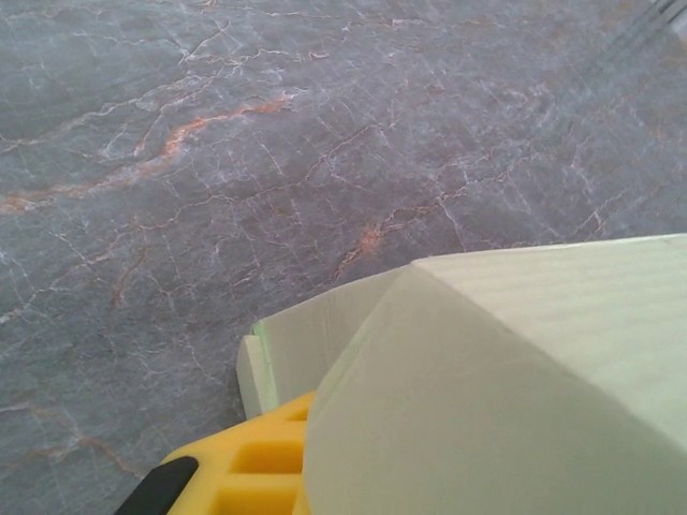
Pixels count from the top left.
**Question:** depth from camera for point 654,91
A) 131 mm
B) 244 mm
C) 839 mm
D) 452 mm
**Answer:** D

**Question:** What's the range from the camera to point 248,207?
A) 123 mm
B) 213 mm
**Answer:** B

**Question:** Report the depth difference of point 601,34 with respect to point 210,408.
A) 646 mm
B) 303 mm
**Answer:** B

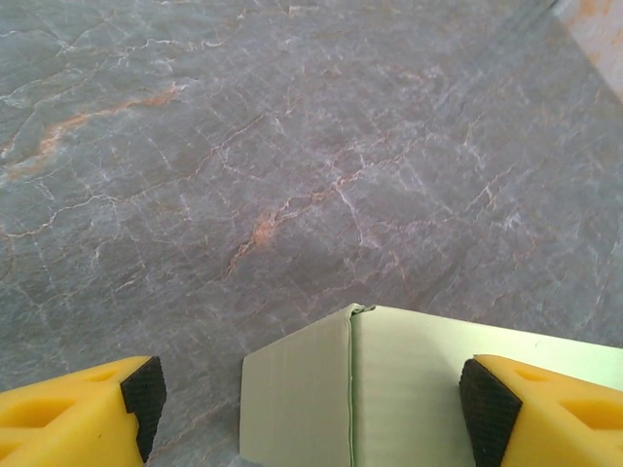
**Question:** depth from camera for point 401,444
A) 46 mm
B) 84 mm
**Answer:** B

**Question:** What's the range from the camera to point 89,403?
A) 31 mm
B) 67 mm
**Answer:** B

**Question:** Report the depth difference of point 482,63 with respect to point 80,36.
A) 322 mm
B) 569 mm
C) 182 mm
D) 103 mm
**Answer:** C

